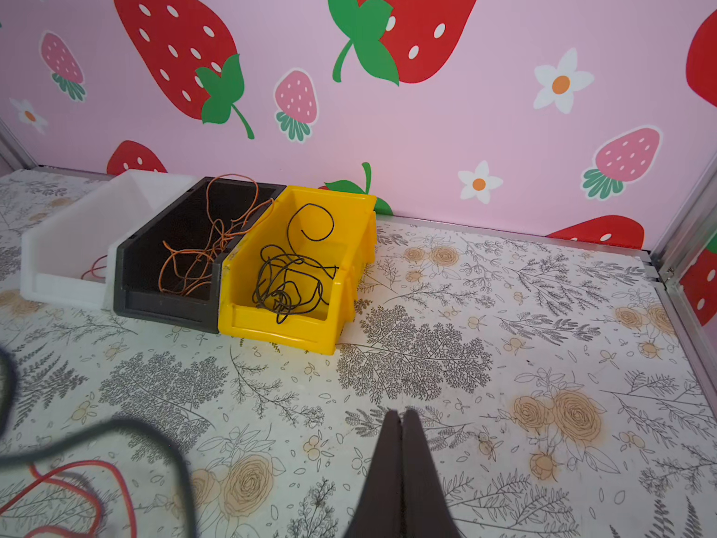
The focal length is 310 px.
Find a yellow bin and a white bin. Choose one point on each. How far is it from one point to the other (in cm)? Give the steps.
Yellow bin: at (310, 332), depth ~ 29.5 cm
White bin: at (85, 231), depth ~ 38.8 cm
Offset across the image ~ 32.3 cm
Depth offset = 38.8 - 29.5 = 9.3 cm
Total distance = sqrt(offset across the image**2 + depth offset**2) = sqrt(32.3**2 + 9.3**2) = 33.6 cm
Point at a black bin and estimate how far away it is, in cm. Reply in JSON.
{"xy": [181, 226], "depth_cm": 38.2}
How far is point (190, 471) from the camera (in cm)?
25.0
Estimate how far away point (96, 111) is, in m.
0.545
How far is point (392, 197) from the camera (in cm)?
50.6
